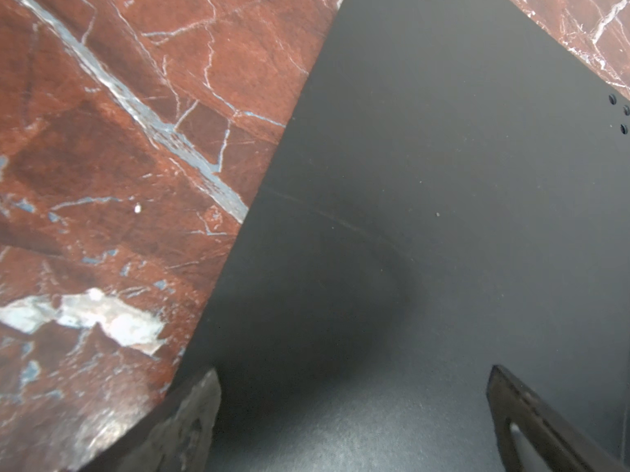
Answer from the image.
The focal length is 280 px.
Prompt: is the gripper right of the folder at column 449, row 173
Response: No.

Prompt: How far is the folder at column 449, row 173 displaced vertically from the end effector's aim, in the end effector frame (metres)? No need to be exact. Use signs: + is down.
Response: -0.05

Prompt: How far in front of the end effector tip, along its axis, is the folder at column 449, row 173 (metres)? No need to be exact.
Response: 0.08

